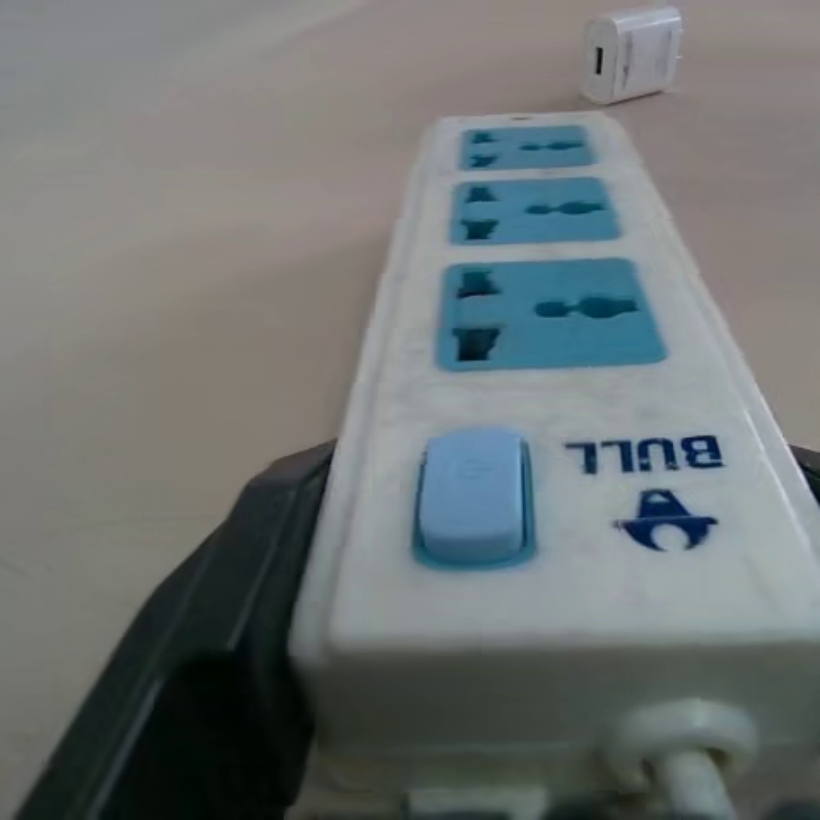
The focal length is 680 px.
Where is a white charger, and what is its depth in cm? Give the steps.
Position in the image: (631, 46)
Endpoints: (585, 55), (677, 55)
Span in pixels = 677 - 585 = 92 px
Real span ~ 3.8 cm
Distance from the camera = focal length * real span / span in pixels = 680 * 3.8 / 92 = 28.1 cm
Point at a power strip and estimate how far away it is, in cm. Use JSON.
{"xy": [578, 579], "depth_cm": 6.5}
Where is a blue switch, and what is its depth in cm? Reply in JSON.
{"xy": [475, 470], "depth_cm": 7.2}
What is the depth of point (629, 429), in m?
0.080
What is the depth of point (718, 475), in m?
0.073
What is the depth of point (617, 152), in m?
0.160
